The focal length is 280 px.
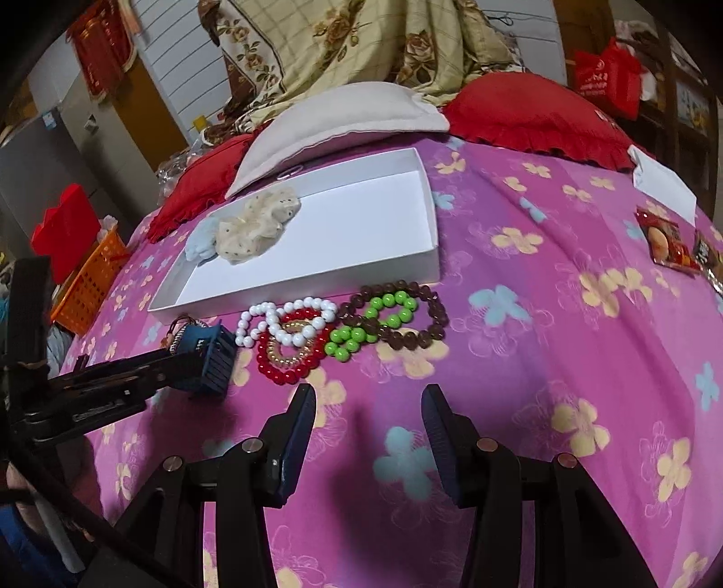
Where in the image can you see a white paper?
(664,185)

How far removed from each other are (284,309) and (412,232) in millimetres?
134

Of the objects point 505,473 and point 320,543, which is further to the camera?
point 320,543

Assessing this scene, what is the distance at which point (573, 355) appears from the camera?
0.449 ft

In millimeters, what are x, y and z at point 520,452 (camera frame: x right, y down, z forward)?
(83, 69, 120)

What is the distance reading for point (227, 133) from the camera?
2.470 feet

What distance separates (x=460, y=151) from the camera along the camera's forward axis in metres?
0.314

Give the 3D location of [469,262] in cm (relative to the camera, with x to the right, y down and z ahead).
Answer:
(8.3, -4.7, 20.5)

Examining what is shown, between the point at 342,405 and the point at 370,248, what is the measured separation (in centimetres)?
14.4

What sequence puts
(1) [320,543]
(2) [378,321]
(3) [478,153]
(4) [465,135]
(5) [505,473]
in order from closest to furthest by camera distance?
(5) [505,473] → (1) [320,543] → (2) [378,321] → (3) [478,153] → (4) [465,135]

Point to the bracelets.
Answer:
[375,320]

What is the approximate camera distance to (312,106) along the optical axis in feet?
1.319

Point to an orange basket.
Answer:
[91, 280]

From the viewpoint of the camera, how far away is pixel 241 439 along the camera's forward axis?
17.4cm

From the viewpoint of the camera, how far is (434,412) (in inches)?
3.99

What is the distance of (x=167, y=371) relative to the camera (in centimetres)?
14.9

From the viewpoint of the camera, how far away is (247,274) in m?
0.285

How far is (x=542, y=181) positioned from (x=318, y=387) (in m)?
0.321

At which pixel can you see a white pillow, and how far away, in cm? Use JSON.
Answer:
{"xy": [344, 117], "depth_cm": 36.8}

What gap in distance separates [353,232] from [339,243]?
0.064 ft

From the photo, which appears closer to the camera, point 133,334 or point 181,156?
point 133,334
